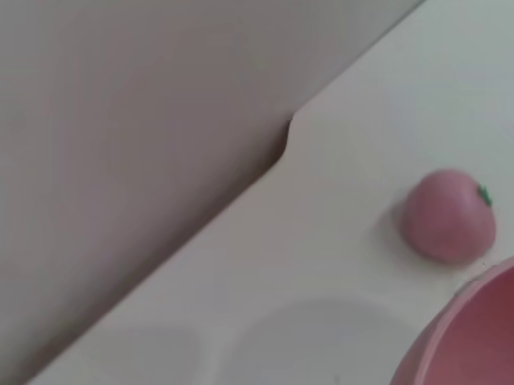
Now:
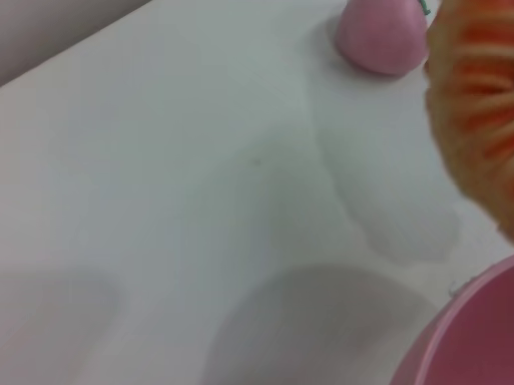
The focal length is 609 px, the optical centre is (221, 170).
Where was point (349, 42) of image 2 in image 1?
[412, 233]
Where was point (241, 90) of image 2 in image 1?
[312, 294]
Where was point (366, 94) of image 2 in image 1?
[436, 284]
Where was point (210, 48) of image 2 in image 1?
[279, 251]
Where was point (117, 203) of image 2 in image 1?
out of view
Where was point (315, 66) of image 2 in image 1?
[382, 258]
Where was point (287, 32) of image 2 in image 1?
[350, 223]
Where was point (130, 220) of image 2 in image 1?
out of view
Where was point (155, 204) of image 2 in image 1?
out of view
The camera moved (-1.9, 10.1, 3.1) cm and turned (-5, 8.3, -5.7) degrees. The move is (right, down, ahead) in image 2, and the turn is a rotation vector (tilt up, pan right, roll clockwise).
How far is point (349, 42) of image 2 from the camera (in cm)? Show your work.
In image 1: (412, 233)
Lens distortion: small
Corrected for the turn = (412, 233) rotated by (5, -8.3, 5.7) degrees = (314, 192)
Disparity in y = 192 - 42 = 150 px
Pixels from centre = 192 - 170 = 22 px
Depth = (focal length · move down - pixels from centre · move ahead) / disparity = (609 · 10.1 - 22 · 3.1) / 150 = (6150.9 - 68.2) / 150 = 6082.7 / 150 = 40.6 cm
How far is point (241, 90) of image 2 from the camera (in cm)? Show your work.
In image 1: (312, 294)
Lens distortion: small
Corrected for the turn = (312, 294) rotated by (5, -8.3, 5.7) degrees = (213, 242)
Disparity in y = 242 - 90 = 152 px
Pixels from centre = 242 - 170 = 72 px
Depth = (focal length · move down - pixels from centre · move ahead) / disparity = (609 · 10.1 - 72 · 3.1) / 152 = (6150.9 - 223.2) / 152 = 5927.7 / 152 = 39.0 cm
